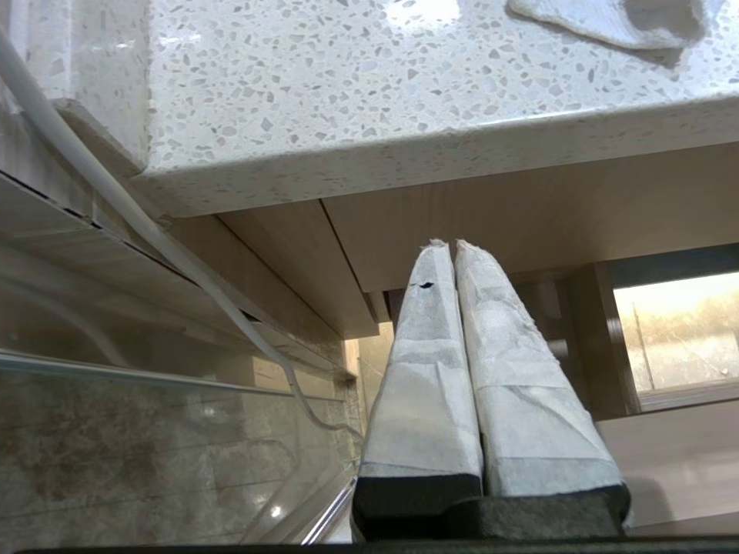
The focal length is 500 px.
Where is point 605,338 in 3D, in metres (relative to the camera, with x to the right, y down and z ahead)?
(0.288, 0.076, 0.587)

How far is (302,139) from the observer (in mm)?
168

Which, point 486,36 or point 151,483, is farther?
point 151,483

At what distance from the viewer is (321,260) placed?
37.1 centimetres

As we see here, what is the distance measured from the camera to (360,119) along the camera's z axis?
0.17m

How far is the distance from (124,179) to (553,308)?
0.62 m

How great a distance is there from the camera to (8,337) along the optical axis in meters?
0.17

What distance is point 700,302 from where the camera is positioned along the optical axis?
923 millimetres

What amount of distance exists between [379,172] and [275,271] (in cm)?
21.4

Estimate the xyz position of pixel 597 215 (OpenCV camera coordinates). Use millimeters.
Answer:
(163, -43, 346)

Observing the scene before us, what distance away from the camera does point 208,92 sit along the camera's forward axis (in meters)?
0.18

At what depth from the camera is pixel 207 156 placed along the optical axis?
0.556 feet

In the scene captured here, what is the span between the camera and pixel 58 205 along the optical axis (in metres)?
0.15

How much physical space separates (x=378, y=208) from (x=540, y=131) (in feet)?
0.43

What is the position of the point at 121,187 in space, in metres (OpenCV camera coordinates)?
(-0.083, -0.030, 0.174)

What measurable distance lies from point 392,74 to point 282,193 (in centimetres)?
5.9

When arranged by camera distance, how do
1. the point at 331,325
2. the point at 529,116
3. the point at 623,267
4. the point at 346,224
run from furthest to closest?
the point at 623,267, the point at 331,325, the point at 346,224, the point at 529,116

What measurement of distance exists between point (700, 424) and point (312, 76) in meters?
0.72

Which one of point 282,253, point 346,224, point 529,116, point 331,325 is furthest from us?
point 331,325

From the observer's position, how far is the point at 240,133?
0.17 metres

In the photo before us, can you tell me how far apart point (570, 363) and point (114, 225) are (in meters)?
0.64

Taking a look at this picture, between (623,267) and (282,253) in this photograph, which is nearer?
(282,253)

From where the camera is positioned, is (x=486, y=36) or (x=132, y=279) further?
(x=132, y=279)
